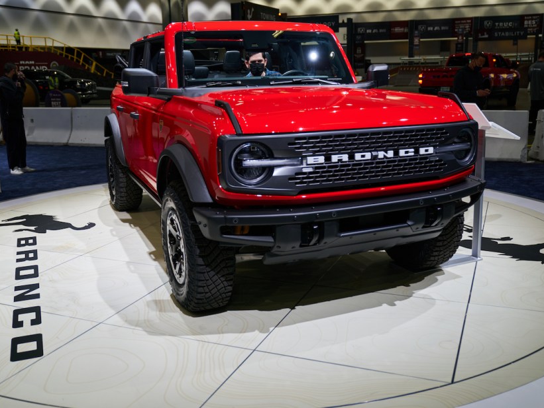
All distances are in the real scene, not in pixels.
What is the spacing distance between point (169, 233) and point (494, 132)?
2610 mm

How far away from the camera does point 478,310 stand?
137 inches

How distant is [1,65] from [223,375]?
2329 cm

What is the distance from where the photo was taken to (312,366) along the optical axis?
2856mm

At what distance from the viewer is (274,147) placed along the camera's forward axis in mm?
2916

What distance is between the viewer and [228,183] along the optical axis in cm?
289

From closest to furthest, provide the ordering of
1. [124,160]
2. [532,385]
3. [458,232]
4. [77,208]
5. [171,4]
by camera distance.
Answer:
[532,385]
[458,232]
[124,160]
[77,208]
[171,4]

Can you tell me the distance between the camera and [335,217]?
2.96 metres

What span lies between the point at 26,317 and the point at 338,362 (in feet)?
6.59

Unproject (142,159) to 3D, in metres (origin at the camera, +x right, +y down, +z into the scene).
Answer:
(-1.08, -0.37, 4.65)

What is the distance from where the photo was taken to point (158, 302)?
372 centimetres

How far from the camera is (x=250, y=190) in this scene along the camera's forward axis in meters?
2.92

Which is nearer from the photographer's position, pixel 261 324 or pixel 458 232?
pixel 261 324

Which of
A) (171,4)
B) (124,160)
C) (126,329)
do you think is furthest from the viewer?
(171,4)

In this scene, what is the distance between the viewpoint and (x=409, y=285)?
3915mm

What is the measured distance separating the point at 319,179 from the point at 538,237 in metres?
2.92

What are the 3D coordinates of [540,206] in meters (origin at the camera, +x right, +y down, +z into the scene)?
(2.91, 0.03, 6.07)

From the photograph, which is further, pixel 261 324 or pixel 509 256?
pixel 509 256

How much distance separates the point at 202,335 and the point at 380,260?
5.94 ft

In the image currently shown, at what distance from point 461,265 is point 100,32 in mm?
34176

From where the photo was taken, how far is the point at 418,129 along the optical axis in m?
3.23

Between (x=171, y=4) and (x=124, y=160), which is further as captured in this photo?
(x=171, y=4)

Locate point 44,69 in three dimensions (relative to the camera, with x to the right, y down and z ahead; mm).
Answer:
(-8790, -5200, 21458)
